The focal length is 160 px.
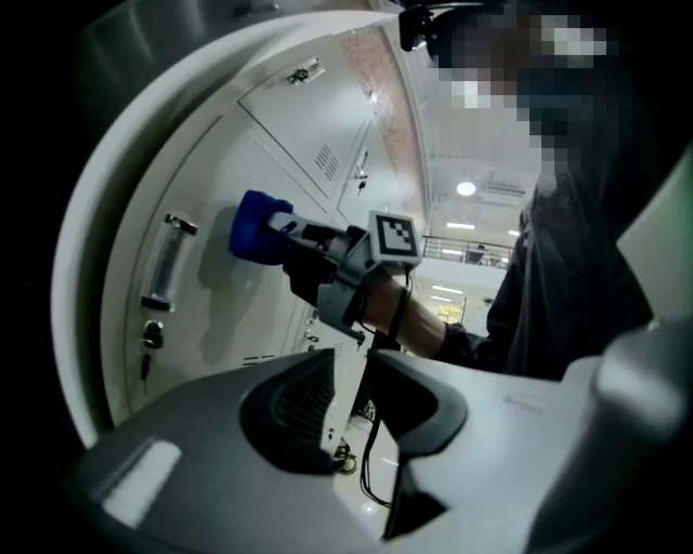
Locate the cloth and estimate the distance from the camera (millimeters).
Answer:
(258, 227), 176 millimeters

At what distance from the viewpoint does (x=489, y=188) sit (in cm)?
309.0

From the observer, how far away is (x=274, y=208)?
0.606 ft

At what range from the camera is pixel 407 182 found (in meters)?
2.453

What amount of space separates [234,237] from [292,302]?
17.8 cm

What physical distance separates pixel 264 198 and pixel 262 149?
0.103 meters

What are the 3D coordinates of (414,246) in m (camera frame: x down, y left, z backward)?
(-0.036, -0.082, -0.190)

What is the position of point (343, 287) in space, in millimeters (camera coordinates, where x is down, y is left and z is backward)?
(13, 3, -183)

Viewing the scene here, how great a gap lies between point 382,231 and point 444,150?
4.752 meters

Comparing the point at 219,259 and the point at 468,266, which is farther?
the point at 468,266

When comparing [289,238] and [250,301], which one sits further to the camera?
[250,301]

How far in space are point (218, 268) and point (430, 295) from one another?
5293 mm

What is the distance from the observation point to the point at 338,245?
18.5 cm

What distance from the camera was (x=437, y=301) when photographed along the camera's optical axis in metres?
4.538

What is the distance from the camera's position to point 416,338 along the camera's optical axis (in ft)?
0.633

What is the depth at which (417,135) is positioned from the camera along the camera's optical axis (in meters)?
3.001

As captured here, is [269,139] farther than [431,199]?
No

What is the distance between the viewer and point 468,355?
6.88 inches
